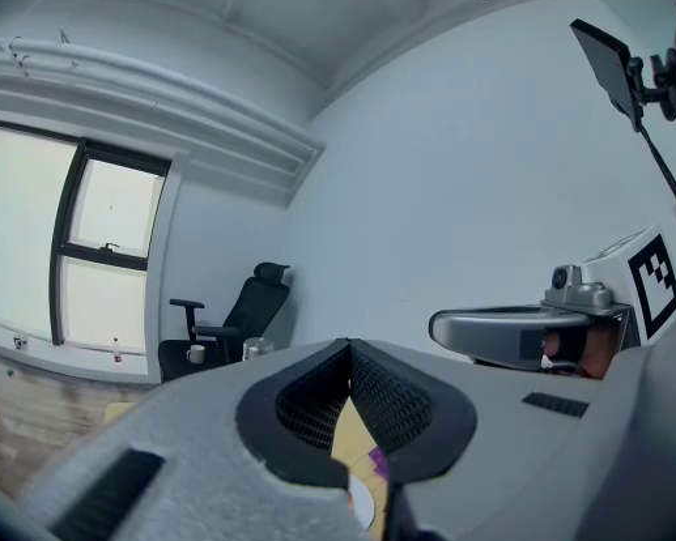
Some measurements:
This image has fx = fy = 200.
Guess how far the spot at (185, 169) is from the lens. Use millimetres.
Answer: 1185 mm
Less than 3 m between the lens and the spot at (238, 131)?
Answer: yes
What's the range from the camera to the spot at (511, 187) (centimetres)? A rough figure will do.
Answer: 49 cm
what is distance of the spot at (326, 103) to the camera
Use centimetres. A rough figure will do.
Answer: 167 cm
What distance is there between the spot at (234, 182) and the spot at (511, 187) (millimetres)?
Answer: 1810 mm
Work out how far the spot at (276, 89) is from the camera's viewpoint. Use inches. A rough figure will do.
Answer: 54 in
